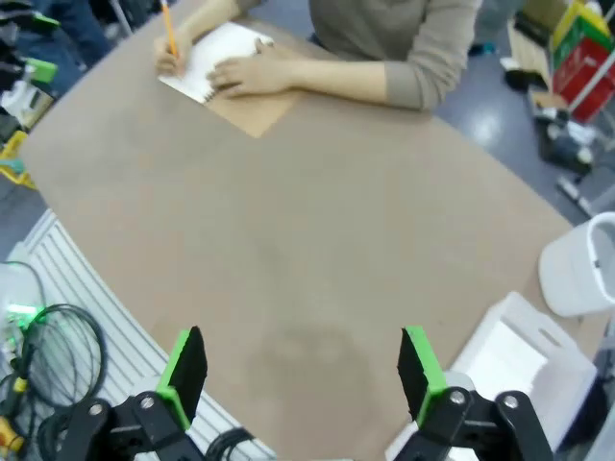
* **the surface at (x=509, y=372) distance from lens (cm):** 45
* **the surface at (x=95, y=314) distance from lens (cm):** 63
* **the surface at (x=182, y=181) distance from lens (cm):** 55
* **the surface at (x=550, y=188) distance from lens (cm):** 156
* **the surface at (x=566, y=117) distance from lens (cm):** 160
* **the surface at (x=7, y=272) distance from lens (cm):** 54
